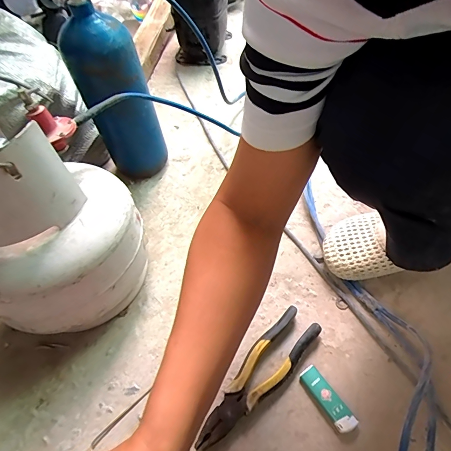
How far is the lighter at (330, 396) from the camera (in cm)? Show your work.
Edge pixels: (305, 369), (352, 431)
Physical span ~ 9.6 cm
Span in pixels = sqrt((352 - 305)**2 + (431 - 369)**2) = 78 px
Focal length ~ 340 px
Distance = focal length * physical span / span in pixels = 340 * 9.6 / 78 = 41.8 cm
